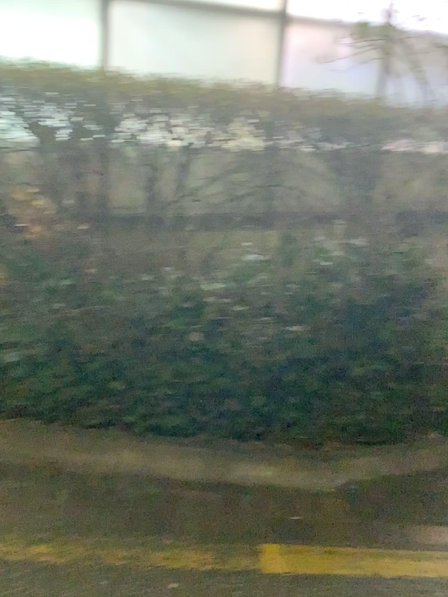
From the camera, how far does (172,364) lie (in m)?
2.54

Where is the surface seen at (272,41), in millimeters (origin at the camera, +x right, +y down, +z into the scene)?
(279, -1472, 3553)

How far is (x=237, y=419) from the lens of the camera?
103 inches

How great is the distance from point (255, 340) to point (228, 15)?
196 centimetres

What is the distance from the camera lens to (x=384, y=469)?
8.71ft

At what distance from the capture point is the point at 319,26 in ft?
11.8

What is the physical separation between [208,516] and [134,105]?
59.4 inches

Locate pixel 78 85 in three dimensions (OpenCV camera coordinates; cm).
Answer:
(-50, -74, 214)

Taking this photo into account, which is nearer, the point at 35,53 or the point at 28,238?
the point at 28,238

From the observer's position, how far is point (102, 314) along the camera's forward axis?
255cm

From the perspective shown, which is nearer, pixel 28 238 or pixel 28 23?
pixel 28 238

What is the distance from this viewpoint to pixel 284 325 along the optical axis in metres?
2.50

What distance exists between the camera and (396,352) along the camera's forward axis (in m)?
2.55

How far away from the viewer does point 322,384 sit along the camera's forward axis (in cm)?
257

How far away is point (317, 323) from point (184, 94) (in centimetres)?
100

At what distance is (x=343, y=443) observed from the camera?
267 cm

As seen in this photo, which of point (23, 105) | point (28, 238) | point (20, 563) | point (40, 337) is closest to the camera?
point (20, 563)

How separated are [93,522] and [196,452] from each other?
546 millimetres

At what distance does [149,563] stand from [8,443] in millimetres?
875

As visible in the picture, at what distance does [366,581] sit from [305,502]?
41 cm

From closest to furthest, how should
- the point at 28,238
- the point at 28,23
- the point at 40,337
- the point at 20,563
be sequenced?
the point at 20,563 < the point at 28,238 < the point at 40,337 < the point at 28,23

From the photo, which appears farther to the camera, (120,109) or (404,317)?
(404,317)

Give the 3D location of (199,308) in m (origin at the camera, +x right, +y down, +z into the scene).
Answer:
(-0.10, 0.04, 2.52)
